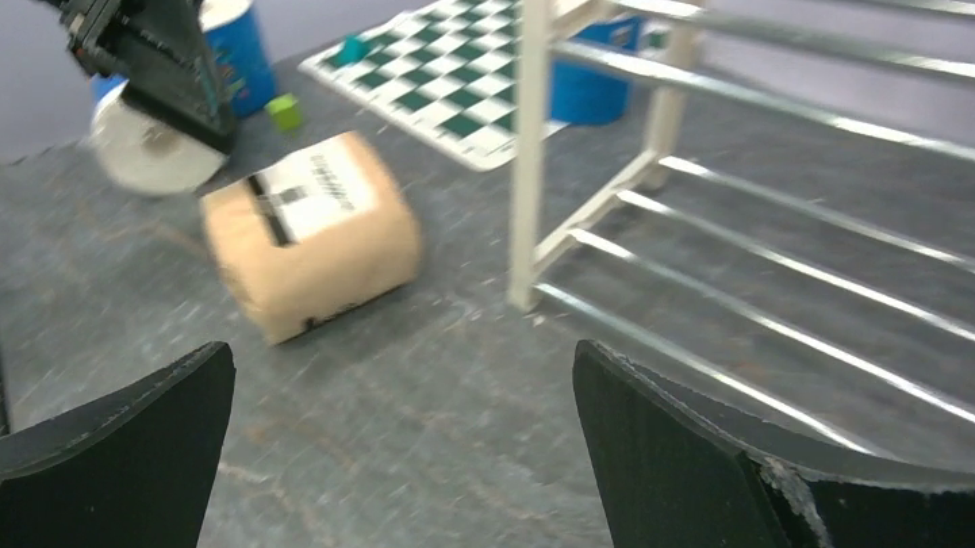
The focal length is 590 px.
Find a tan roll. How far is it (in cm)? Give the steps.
Pixel: (308, 226)
Edge pixels: (223, 280), (399, 193)
Span in pixels = √((399 − 223)² + (280 − 193)²) = 196 px
Physical span ≈ 12.2 cm
Depth = focal length × physical span ÷ span in pixels = 590 × 12.2 ÷ 196 = 36.7 cm
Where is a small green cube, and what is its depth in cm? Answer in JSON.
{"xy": [281, 107], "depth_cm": 59.4}
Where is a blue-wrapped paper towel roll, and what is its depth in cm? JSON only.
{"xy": [588, 91], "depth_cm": 52.7}
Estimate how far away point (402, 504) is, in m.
0.320
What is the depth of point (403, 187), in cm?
51.8
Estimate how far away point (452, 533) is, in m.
0.307
